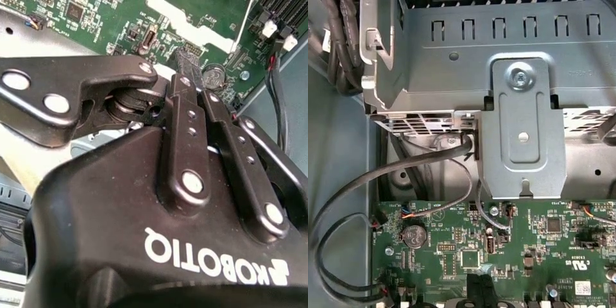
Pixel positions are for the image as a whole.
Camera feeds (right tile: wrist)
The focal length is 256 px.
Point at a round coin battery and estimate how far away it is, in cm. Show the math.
Pixel: (412, 236)
Endpoints: (406, 227), (423, 244)
Apparent span = √((423 − 406)² + (244 − 227)²) = 24 px
Physical span ≈ 2.1 cm
Depth = focal length × physical span / apparent span = 256 × 2.1 / 24 = 22.4 cm
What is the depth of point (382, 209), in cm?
23.3
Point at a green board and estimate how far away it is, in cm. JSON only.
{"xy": [544, 243], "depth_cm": 22.2}
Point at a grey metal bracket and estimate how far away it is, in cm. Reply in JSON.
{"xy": [521, 128], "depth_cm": 15.0}
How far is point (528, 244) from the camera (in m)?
0.223
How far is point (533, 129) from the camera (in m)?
0.149
